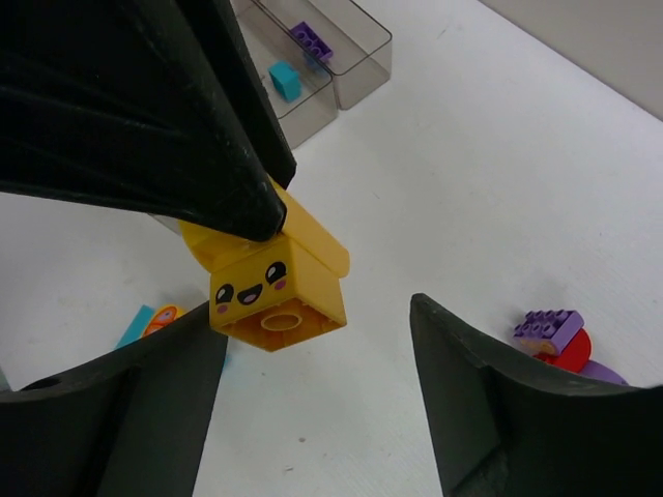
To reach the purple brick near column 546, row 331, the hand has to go right.
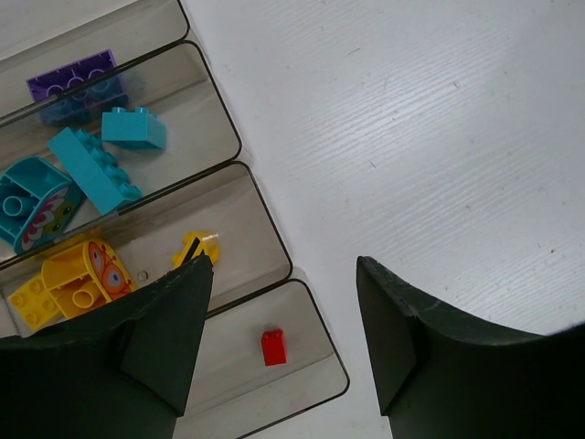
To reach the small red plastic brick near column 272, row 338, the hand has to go left.
